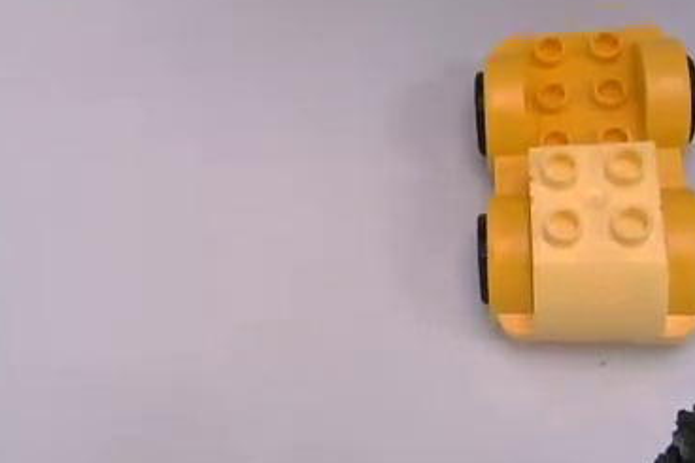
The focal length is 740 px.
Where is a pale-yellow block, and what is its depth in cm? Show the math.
Location: (599, 263)
Edges: (596, 147), (601, 340)
Apparent size = sqrt((601 - 596)^2 + (340 - 147)^2) = 193 px
Actual size: about 5.1 cm
Distance = focal length * actual size / apparent size = 740 * 5.1 / 193 = 19.6 cm
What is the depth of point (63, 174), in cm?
29.2
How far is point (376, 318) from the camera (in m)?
0.23
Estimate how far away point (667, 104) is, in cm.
20.2
